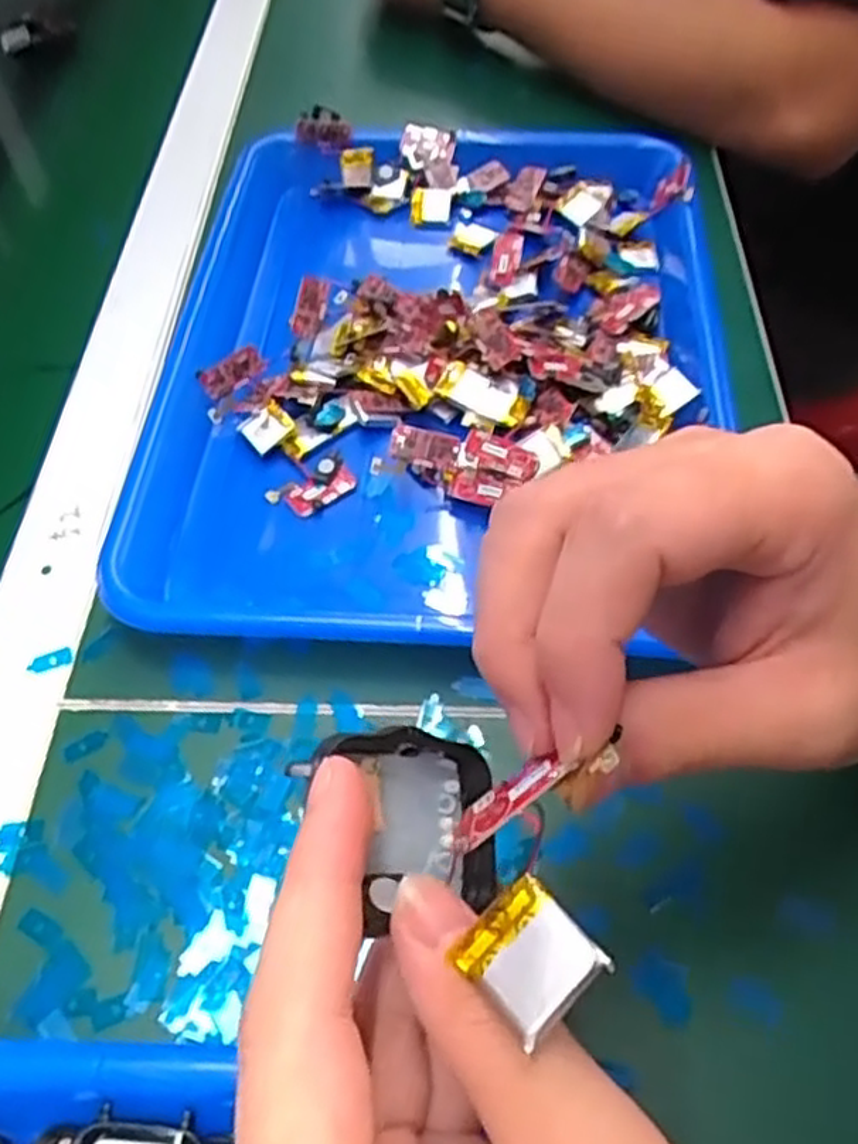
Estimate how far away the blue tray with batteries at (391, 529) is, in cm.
42.0
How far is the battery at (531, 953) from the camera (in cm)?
14.9
